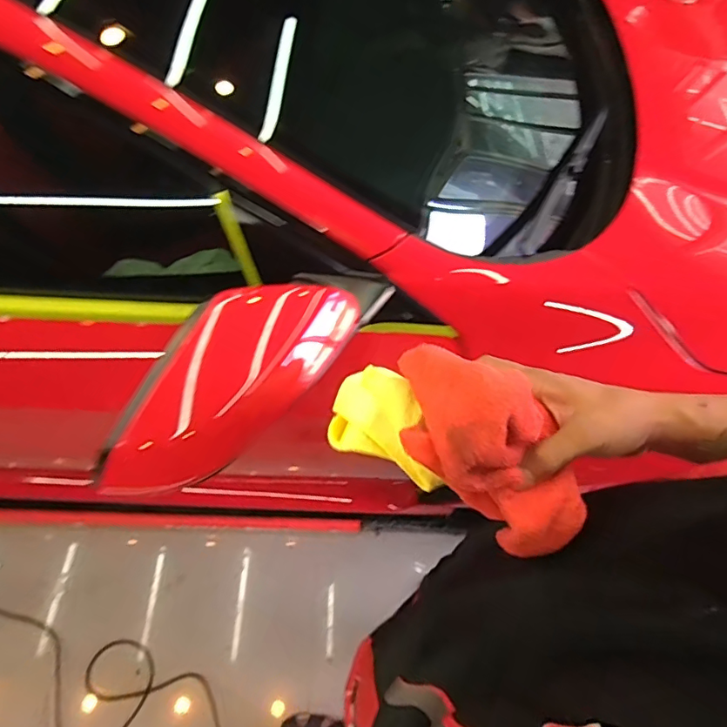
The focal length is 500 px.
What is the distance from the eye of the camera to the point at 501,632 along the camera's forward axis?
380 millimetres

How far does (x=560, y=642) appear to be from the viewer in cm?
31.6

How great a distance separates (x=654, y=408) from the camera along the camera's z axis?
1.274 ft

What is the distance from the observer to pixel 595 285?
2.143ft

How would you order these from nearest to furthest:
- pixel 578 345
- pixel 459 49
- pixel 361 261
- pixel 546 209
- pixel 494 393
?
pixel 494 393 < pixel 361 261 < pixel 578 345 < pixel 546 209 < pixel 459 49

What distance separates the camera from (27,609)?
1.316 metres

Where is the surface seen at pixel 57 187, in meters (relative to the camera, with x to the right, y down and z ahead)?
(-0.568, -0.331, 0.876)

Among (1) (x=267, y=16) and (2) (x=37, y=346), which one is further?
(1) (x=267, y=16)

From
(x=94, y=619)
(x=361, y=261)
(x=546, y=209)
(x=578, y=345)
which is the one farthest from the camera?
(x=94, y=619)

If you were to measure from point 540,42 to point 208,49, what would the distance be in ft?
2.942

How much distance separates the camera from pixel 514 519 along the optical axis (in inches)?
14.46

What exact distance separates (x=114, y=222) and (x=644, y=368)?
0.955 metres

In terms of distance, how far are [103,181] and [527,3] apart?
1018 millimetres

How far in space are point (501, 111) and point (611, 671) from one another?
1.163 meters

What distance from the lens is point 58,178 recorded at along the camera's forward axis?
2.861ft

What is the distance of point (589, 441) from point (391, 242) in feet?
1.082

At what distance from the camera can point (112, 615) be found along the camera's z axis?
1.445 meters

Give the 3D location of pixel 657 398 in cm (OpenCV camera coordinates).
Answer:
(22.3, 2.1, 39.8)

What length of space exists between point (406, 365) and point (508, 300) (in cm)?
32.8

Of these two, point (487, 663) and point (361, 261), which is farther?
point (361, 261)

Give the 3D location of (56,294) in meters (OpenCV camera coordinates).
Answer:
(-0.397, -0.094, 0.632)

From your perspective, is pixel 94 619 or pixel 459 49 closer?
pixel 459 49

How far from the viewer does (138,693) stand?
4.061 feet
